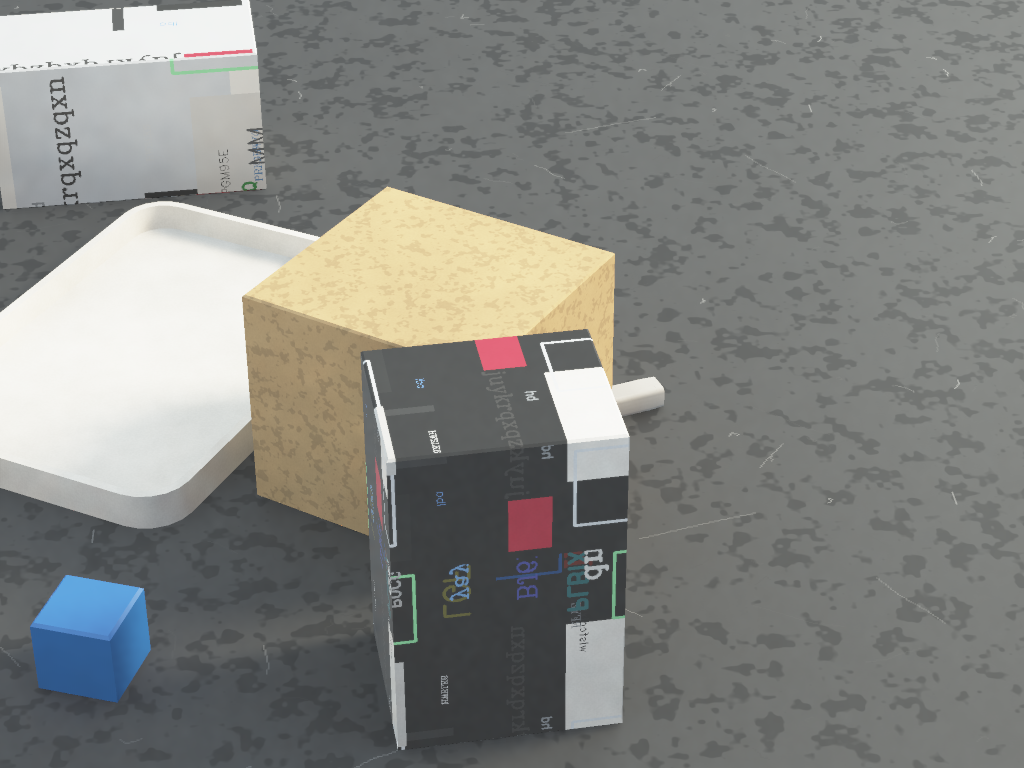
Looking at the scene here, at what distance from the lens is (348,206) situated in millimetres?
1134

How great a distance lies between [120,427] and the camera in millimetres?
978

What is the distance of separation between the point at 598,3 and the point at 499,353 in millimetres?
552

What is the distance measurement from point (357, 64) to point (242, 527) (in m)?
0.399

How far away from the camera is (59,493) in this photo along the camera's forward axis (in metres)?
0.935

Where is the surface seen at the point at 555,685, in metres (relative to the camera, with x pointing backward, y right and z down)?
(-0.817, 0.015, 0.101)

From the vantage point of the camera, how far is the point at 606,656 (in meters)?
0.814

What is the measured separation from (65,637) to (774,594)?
255 millimetres

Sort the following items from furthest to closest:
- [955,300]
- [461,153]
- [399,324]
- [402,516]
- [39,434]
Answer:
1. [461,153]
2. [955,300]
3. [39,434]
4. [399,324]
5. [402,516]

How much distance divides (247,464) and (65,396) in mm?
90

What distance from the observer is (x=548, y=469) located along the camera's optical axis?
0.767 meters

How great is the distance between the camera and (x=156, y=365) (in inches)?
40.00

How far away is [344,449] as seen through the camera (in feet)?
2.967

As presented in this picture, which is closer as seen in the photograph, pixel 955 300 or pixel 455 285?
pixel 455 285

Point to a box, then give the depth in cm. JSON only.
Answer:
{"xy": [496, 536], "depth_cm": 77.8}

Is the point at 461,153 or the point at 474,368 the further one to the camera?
the point at 461,153

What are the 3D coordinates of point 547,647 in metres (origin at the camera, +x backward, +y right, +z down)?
(-0.807, 0.012, 0.087)

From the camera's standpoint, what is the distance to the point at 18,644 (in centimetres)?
86.9
